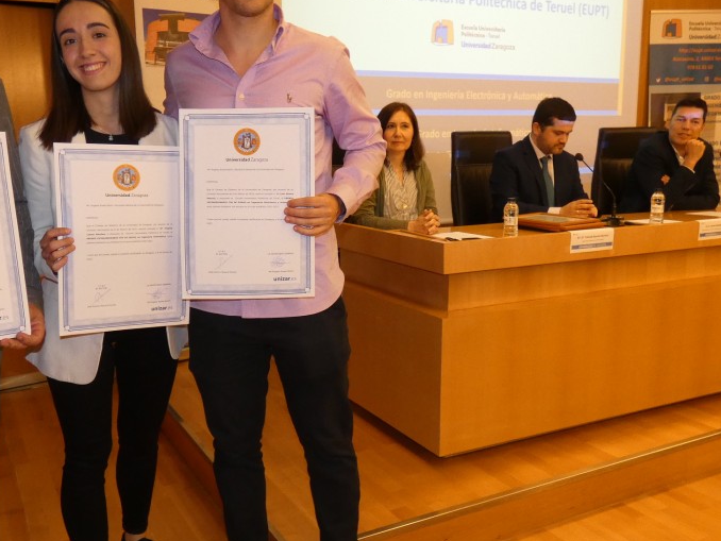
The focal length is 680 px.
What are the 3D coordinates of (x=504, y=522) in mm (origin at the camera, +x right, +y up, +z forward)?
(456, -805, 2210)

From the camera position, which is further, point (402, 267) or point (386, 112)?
point (386, 112)

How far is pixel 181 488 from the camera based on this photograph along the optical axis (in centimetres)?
251

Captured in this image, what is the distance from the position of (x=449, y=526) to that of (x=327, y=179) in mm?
1181

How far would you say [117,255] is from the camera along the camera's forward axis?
4.56ft

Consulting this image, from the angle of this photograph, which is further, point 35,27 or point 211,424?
point 35,27

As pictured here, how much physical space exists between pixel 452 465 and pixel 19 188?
1.71 meters

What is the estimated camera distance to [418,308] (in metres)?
2.38

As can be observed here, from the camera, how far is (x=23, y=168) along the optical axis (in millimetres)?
1395

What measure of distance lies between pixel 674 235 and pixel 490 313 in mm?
909

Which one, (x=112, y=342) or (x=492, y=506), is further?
(x=492, y=506)

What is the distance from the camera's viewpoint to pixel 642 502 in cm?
250

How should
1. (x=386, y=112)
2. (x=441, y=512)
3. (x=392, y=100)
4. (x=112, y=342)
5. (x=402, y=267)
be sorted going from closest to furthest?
(x=112, y=342) → (x=441, y=512) → (x=402, y=267) → (x=386, y=112) → (x=392, y=100)

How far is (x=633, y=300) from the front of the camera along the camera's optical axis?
104 inches

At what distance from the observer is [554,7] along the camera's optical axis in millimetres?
5327

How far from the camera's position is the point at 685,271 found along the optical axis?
9.35ft

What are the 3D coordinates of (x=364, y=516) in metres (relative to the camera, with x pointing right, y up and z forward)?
(0.01, -0.75, 2.09)

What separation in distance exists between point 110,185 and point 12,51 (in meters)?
2.88

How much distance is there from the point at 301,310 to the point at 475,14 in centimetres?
413

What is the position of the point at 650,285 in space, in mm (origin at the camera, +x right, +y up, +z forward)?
(1113, -58, 2726)

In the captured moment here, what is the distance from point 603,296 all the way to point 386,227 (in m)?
0.87

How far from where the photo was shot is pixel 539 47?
534 cm

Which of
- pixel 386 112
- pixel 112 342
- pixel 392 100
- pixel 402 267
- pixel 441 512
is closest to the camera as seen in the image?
pixel 112 342
